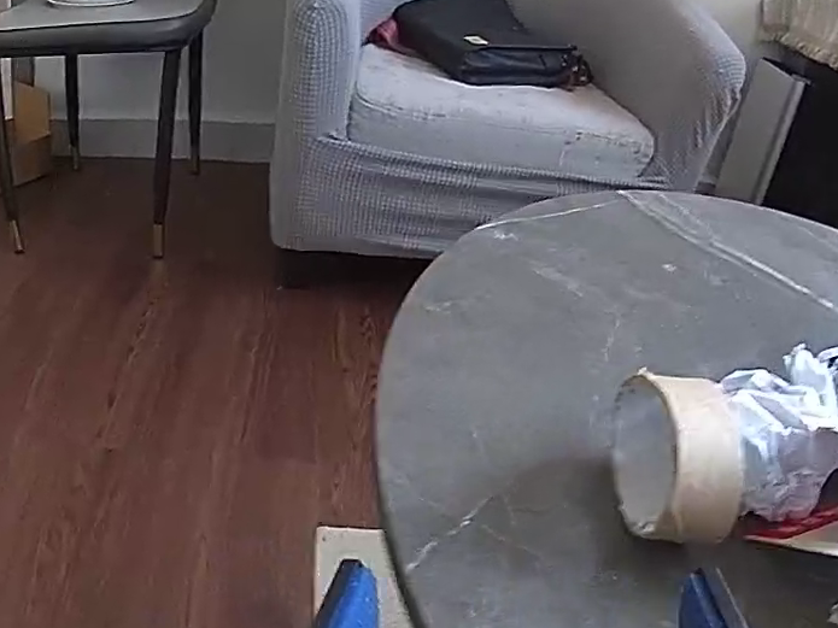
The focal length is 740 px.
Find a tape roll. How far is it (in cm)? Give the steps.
Pixel: (675, 434)
Edge pixels: (678, 377), (678, 541)
Apparent size = 541 - 377 = 164 px
True size ≈ 4.5 cm
Depth = focal length · true size / apparent size = 740 · 4.5 / 164 = 20.3 cm
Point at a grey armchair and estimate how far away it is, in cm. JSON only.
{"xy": [394, 157], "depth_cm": 103.2}
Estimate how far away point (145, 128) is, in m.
1.485
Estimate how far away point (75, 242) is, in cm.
120.2
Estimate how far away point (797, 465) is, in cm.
21.4
